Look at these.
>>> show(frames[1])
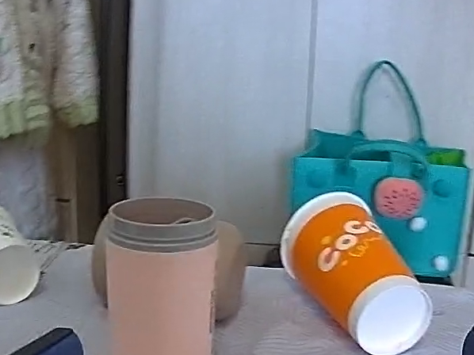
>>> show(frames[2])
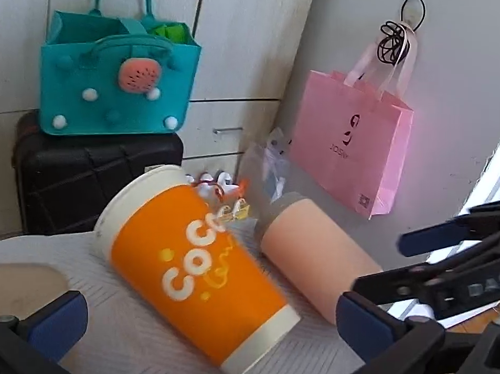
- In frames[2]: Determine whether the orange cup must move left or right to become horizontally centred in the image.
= right
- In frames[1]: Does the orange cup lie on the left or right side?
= right
